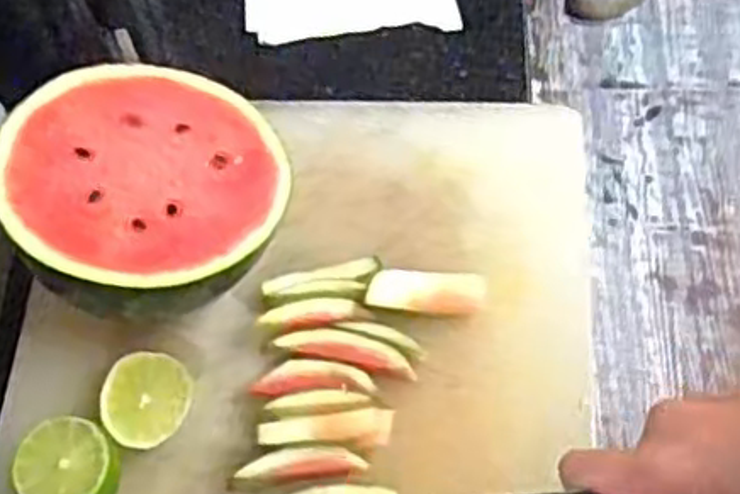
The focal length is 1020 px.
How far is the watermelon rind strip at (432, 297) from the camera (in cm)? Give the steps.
Opposite edges: (365, 290), (485, 299)
Actual size ≈ 6.2 cm
Size in the image = √((485 - 365)² + (299 - 290)²) = 120 px
Distance = focal length · actual size / size in the image = 1020 · 6.2 / 120 = 52.7 cm
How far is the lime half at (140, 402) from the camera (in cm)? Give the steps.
Opposite edges: (146, 350), (146, 453)
Actual size ≈ 5.1 cm
Size in the image = 453 - 350 = 103 px
Distance = focal length · actual size / size in the image = 1020 · 5.1 / 103 = 50.5 cm
